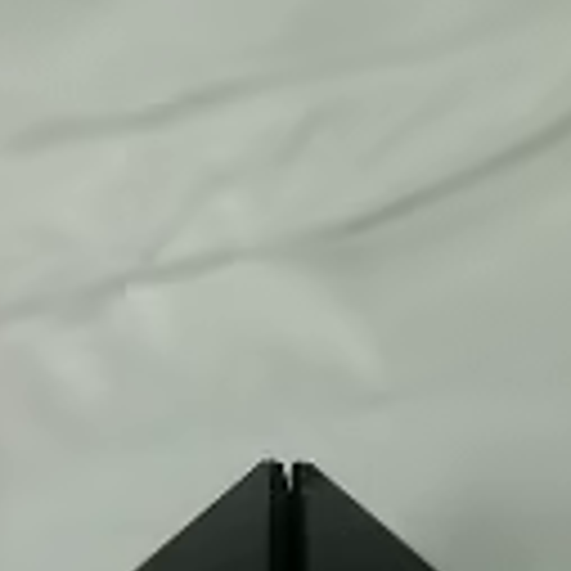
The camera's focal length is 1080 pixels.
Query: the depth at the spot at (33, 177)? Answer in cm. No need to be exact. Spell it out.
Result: twenty-seven centimetres
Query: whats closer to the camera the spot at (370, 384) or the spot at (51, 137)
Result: the spot at (51, 137)
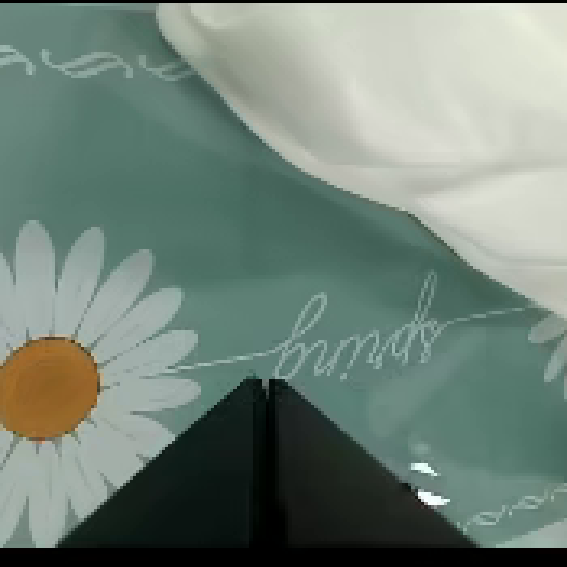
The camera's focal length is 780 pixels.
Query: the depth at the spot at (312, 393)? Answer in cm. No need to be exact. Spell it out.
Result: thirty-four centimetres
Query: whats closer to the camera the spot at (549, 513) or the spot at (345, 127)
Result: the spot at (345, 127)
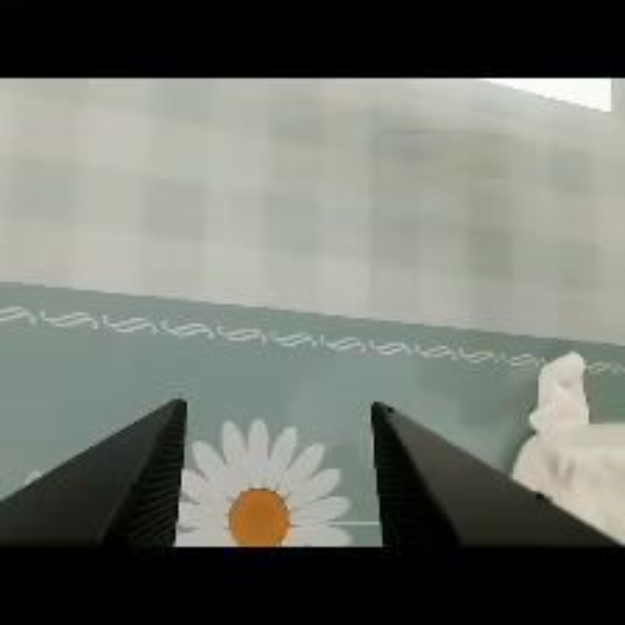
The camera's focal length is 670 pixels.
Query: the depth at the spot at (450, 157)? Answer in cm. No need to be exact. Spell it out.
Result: fifty centimetres
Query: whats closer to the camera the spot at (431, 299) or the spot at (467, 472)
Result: the spot at (467, 472)
